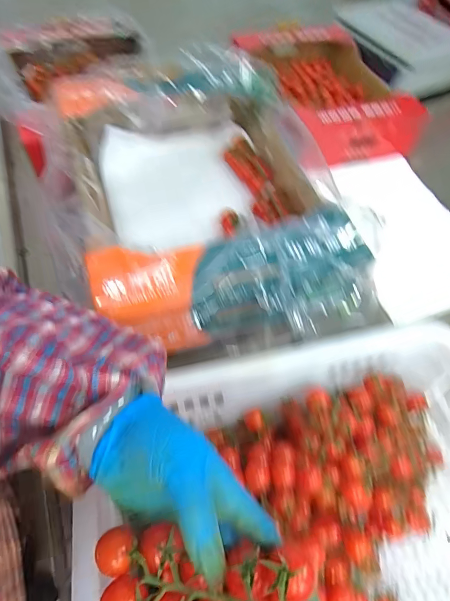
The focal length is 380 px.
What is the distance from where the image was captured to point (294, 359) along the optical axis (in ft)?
1.318

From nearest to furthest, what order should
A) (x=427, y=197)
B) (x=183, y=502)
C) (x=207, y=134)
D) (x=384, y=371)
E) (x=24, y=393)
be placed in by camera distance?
(x=183, y=502) < (x=24, y=393) < (x=384, y=371) < (x=207, y=134) < (x=427, y=197)

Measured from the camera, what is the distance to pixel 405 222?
75.1cm

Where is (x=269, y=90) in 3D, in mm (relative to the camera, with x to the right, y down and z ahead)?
(64, -304, 555)

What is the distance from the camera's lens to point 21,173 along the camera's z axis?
0.760 m

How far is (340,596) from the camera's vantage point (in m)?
0.344

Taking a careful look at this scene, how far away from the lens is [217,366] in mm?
387

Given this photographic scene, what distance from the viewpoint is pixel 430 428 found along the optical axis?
1.476 feet

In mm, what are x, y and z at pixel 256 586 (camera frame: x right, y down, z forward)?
(17, 153, 206)

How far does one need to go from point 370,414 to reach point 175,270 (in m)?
0.266

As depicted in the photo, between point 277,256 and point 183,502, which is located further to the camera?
point 277,256

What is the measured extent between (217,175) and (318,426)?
15.28 inches

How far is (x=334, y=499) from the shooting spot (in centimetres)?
40.7

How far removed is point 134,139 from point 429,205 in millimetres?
555

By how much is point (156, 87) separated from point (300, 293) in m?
0.373

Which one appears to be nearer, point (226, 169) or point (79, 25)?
point (226, 169)

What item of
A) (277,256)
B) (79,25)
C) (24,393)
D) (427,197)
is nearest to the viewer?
(24,393)

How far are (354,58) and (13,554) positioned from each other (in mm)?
1114

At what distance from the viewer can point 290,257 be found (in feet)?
1.290

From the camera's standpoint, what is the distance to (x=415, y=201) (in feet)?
2.463

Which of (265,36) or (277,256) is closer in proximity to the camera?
(277,256)

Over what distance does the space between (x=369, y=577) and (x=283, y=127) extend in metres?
0.567

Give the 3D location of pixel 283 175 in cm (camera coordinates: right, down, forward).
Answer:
(8.4, -18.0, 55.2)
